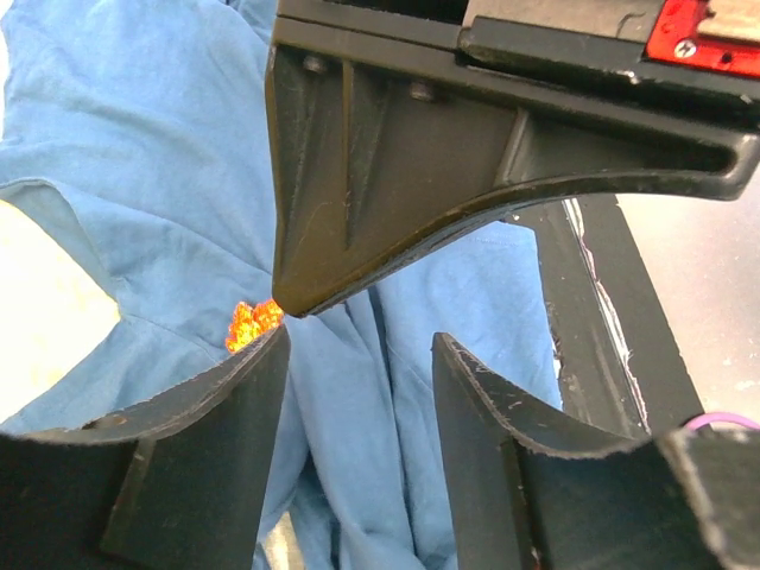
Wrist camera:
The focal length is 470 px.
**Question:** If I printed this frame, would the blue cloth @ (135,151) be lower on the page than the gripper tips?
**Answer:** No.

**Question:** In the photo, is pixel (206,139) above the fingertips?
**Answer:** Yes.

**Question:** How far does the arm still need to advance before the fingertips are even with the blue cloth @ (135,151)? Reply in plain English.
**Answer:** Only counting the approach direction, the blue cloth @ (135,151) is forward of the fingertip plane by 0.218 m.

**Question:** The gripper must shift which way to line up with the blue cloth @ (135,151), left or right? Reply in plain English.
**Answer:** Relative to my fingers, the blue cloth @ (135,151) is on my left.

